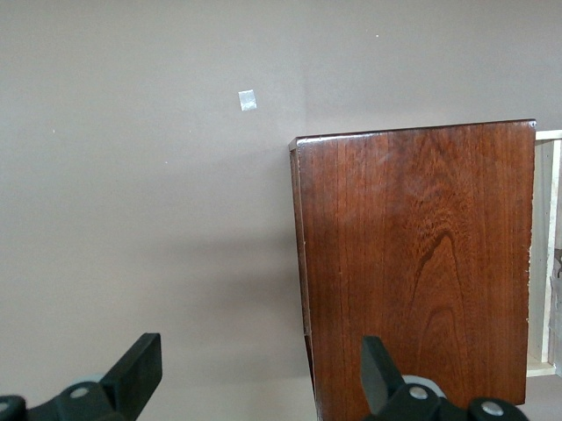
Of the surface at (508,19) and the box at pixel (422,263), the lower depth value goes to the box at pixel (422,263).
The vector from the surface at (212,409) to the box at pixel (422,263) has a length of 49 centimetres.
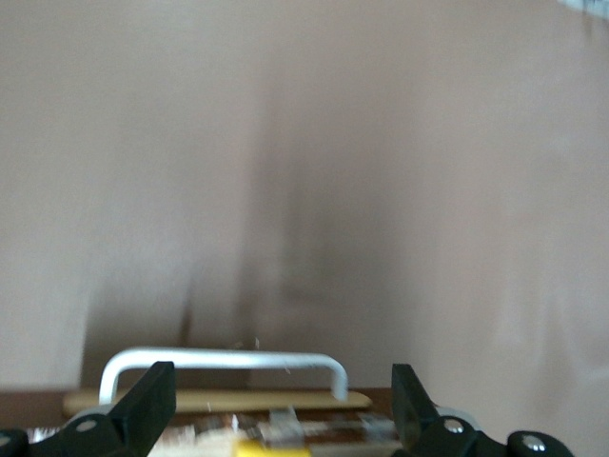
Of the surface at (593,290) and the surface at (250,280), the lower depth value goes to the surface at (250,280).
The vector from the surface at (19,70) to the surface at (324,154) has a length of 32 centimetres.
